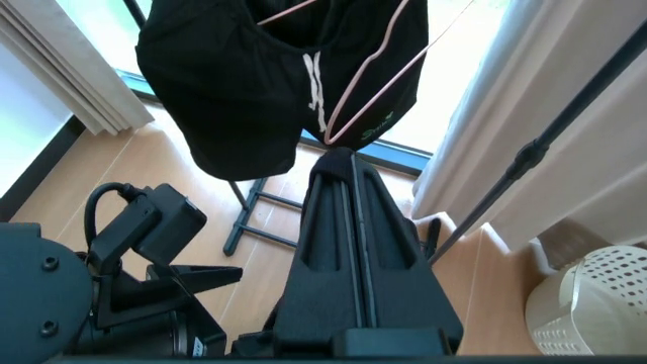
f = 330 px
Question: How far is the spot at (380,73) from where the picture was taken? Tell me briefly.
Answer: The z-distance from the camera to the spot at (380,73) is 62.2cm.

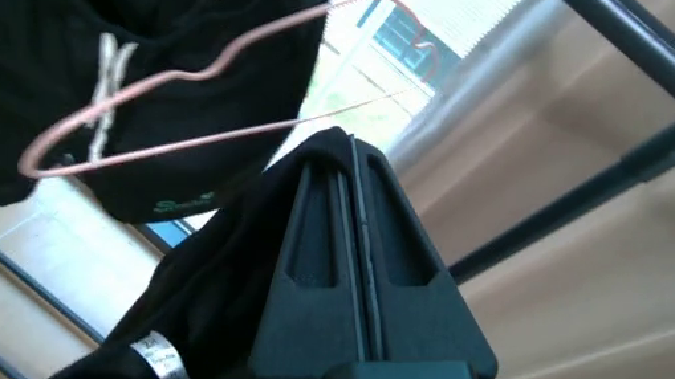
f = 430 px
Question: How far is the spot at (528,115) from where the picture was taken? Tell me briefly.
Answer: The z-distance from the camera to the spot at (528,115) is 53.0cm.

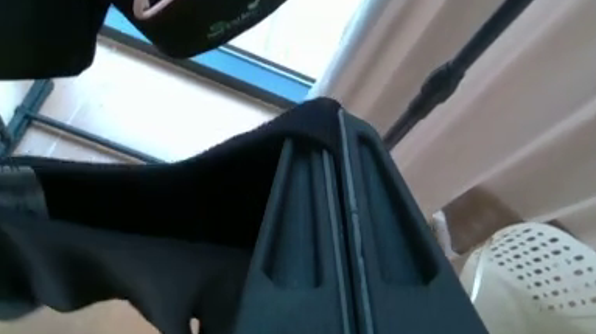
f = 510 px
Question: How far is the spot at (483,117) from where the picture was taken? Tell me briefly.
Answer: The z-distance from the camera to the spot at (483,117) is 95.7cm.

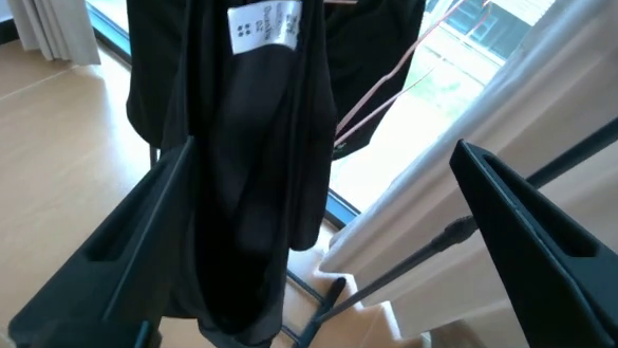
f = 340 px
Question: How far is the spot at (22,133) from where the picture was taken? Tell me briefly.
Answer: The z-distance from the camera to the spot at (22,133) is 124.4cm.

